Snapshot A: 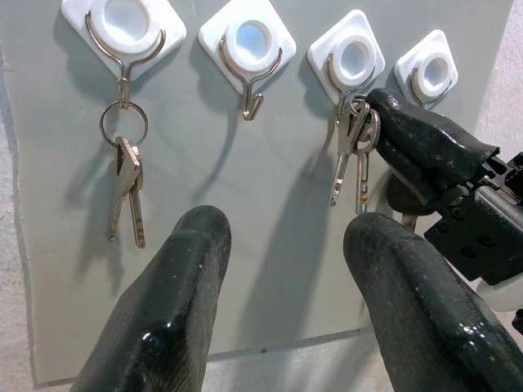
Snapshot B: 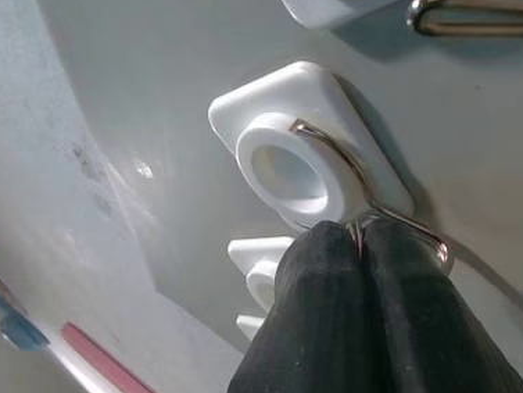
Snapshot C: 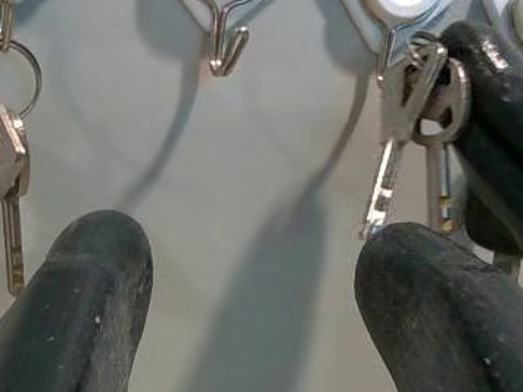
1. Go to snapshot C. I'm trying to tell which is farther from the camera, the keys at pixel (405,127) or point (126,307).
keys at pixel (405,127)
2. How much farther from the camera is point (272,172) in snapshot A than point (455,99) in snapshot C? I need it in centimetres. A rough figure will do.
4
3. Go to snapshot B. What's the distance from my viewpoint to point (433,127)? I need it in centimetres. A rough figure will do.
10
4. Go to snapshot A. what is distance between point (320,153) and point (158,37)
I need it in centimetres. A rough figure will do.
11
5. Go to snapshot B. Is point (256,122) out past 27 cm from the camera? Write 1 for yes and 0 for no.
0
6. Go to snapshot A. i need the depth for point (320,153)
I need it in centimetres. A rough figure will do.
21
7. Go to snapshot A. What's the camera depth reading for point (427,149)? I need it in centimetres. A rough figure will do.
16
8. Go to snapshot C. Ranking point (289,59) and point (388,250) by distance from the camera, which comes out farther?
point (289,59)
